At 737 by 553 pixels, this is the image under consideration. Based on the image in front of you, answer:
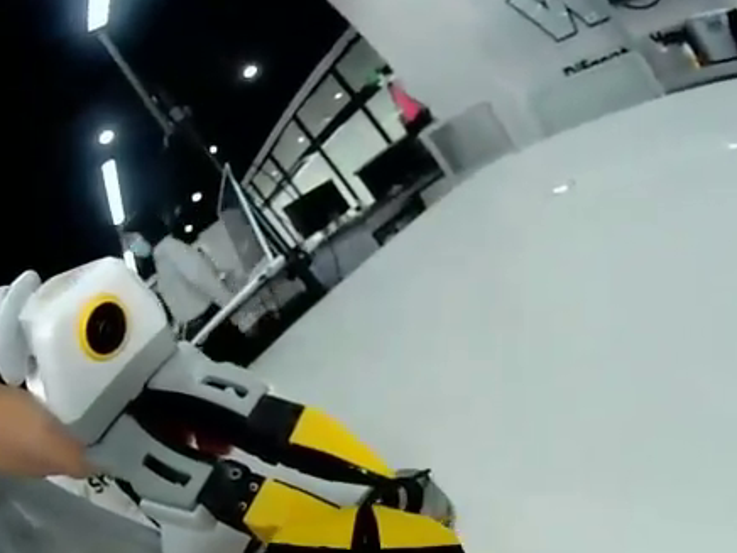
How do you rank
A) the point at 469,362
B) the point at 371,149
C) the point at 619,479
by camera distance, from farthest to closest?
the point at 371,149 → the point at 469,362 → the point at 619,479

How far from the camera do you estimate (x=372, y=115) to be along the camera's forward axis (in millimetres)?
3487

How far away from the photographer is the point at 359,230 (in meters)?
2.16

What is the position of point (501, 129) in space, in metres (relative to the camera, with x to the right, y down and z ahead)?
(0.633, -0.731, 1.550)

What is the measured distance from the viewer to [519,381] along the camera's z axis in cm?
17.2

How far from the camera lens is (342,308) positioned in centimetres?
53.6

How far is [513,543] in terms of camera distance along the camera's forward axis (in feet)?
0.30

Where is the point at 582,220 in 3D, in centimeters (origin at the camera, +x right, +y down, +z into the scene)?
(20.2, -6.0, 29.5)

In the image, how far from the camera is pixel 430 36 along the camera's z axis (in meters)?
1.97

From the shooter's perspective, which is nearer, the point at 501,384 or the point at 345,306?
the point at 501,384

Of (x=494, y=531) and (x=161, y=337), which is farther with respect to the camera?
(x=161, y=337)

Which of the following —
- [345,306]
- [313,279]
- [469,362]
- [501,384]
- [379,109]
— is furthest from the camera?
[379,109]

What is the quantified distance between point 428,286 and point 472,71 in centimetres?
217.4

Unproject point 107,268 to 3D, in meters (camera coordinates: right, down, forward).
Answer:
(-0.113, -0.008, 0.125)

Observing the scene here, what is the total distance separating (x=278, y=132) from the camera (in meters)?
4.00

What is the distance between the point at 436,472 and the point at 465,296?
185 millimetres

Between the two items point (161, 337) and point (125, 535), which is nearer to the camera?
point (161, 337)

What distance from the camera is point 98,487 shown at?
2.102 feet

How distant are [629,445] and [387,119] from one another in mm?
3740

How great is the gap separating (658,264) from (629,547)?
0.17 meters

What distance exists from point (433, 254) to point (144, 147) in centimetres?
323.8

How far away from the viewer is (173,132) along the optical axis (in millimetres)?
516

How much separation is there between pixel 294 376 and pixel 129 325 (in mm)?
286
